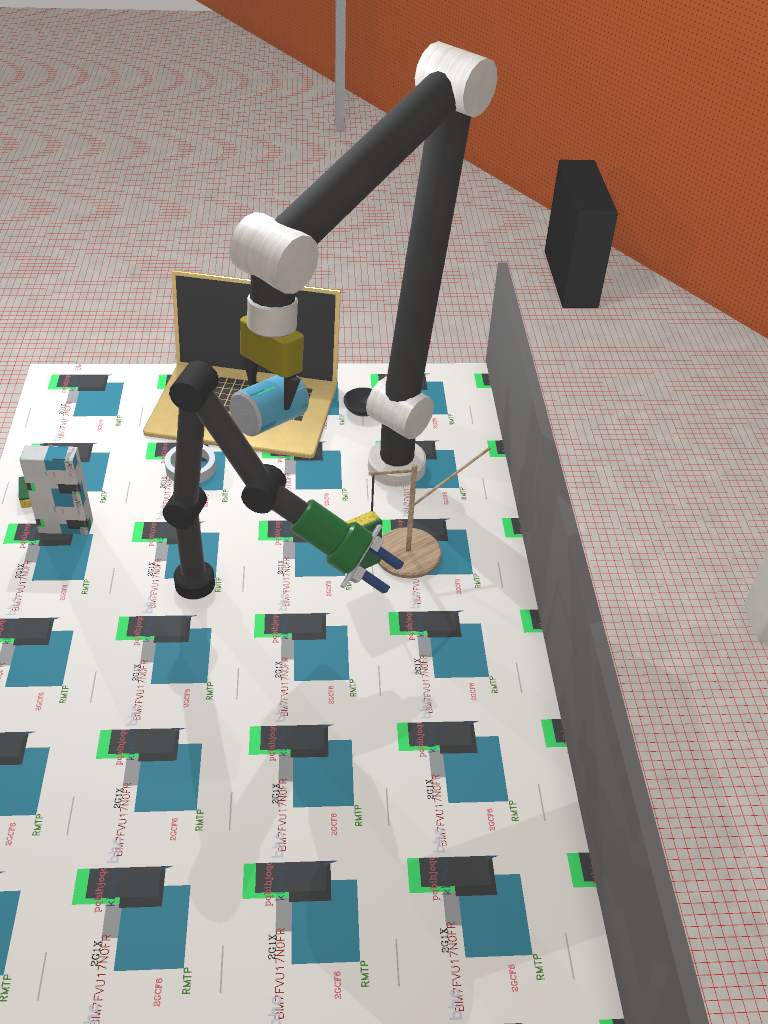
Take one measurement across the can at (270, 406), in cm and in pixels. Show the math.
Real span ≈ 7.0 cm
Endpoints: (260, 382), (278, 424)
Apparent span = √((278 - 260)² + (424 - 382)²) = 46 px
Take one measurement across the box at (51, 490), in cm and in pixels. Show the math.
Real span ≈ 10.2 cm
Endpoints: (29, 495), (85, 483)
Apparent span = √((85 - 29)² + (495 - 483)²) = 57 px
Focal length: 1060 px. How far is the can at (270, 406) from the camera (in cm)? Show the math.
Distance = focal length × real span / apparent span = 1060 × 7.0 / 46 = 161.3 cm
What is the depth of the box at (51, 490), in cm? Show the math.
Distance = focal length × real span / apparent span = 1060 × 10.2 / 57 = 189.7 cm
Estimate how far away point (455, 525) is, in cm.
200.5
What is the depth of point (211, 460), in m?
2.08
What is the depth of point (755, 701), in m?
2.58
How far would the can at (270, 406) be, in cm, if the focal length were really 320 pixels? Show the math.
Distance = focal length × real span / apparent span = 320 × 7.0 / 46 = 48.7 cm
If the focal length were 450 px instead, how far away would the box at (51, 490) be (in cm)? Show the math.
Distance = focal length × real span / apparent span = 450 × 10.2 / 57 = 80.5 cm
